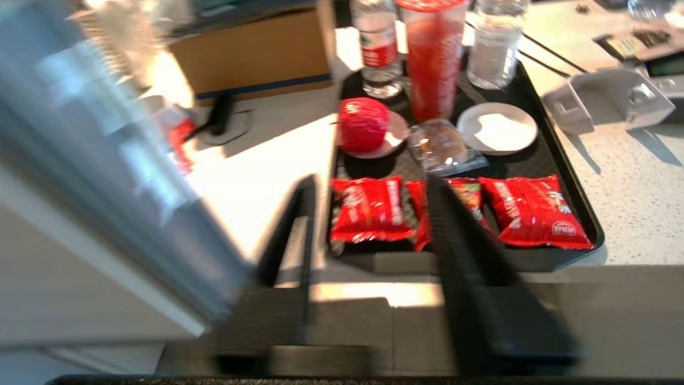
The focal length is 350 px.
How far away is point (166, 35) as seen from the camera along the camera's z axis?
0.571 metres

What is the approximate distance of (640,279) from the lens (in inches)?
13.76

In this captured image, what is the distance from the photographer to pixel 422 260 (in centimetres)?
37.8

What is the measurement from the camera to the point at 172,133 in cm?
60.5

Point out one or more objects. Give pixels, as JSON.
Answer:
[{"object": "white plate", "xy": [498, 128]}, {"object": "red cup", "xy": [433, 59]}, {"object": "red ball", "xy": [365, 124]}, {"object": "wrapped bun", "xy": [441, 147]}, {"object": "black tray", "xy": [534, 259]}]
